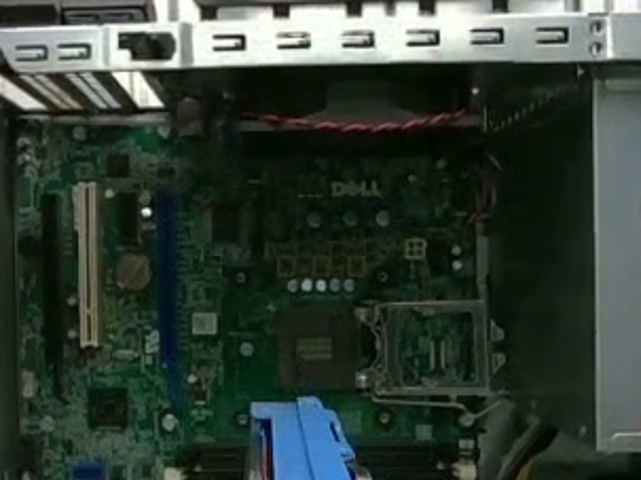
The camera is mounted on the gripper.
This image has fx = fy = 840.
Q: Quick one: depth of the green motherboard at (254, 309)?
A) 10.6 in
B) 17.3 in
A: B
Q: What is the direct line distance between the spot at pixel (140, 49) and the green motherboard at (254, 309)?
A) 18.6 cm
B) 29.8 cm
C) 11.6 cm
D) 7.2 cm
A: A
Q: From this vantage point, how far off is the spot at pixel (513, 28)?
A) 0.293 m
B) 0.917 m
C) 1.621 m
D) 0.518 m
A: A
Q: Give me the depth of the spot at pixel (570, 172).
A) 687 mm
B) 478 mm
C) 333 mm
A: C
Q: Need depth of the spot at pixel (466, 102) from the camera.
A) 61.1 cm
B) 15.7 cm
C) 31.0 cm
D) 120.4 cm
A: C
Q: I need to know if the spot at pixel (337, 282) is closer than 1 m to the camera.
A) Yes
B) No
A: A
